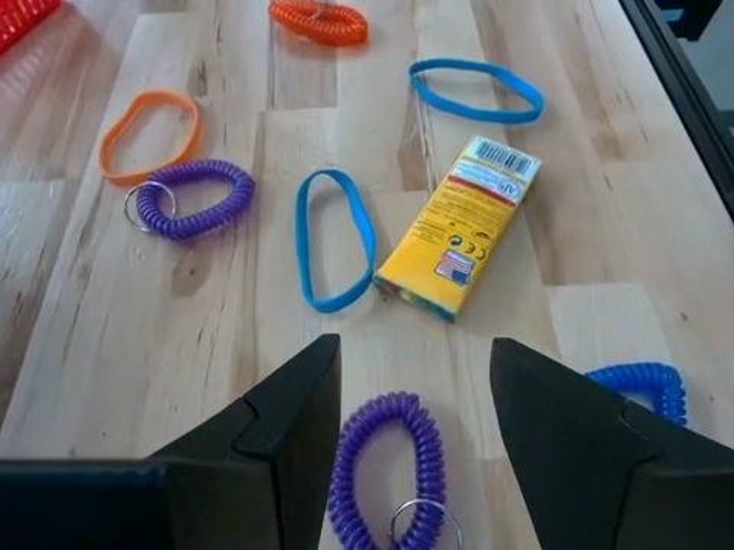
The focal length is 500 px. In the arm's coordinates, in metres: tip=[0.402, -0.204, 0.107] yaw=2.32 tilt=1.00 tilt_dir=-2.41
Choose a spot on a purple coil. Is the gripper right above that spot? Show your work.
Purple coil: pixel (390, 457)
Going straight down, the gripper lands at: (390, 474)
Error right in the picture ≈ 0.000 m
Error up in the picture ≈ 0.006 m
Picture right, in the arm's axes = (cos(yaw), sin(yaw)) = (cos(2.32), sin(2.32)) = (-0.681, 0.732)
Picture up, in the arm's axes = (-sin(yaw), cos(yaw)) = (-0.732, -0.681)
Move = error right × picture right + error up × picture up = 0.000 × (-0.681, 0.732) + 0.006 × (-0.732, -0.681) = (-0.004, -0.004) m
Target = tip + move = (0.402, -0.204) + (-0.004, -0.004) = (0.398, -0.208) m
Distance to move = √((-0.004)² + (-0.004)²) = 0.006 m
Lined up (within 0.02 m)? 0.006 < 0.02, so yes
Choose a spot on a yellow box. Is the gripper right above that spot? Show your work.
Yellow box: pixel (459, 226)
Going straight down, the gripper lands at: (390, 474)
Error right in the picture ≈ 0.030 m
Error up in the picture ≈ 0.097 m
Picture right, in the arm's axes = (cos(yaw), sin(yaw)) = (cos(2.32), sin(2.32)) = (-0.681, 0.732)
Picture up, in the arm's axes = (-sin(yaw), cos(yaw)) = (-0.732, -0.681)
Move = error right × picture right + error up × picture up = 0.030 × (-0.681, 0.732) + 0.097 × (-0.732, -0.681) = (-0.091, -0.044) m
Target = tip + move = (0.402, -0.204) + (-0.091, -0.044) = (0.311, -0.248) m
Distance to move = √((-0.091)² + (-0.044)²) = 0.101 m
Lined up (within 0.02 m)? 0.101 ≥ 0.02, so no
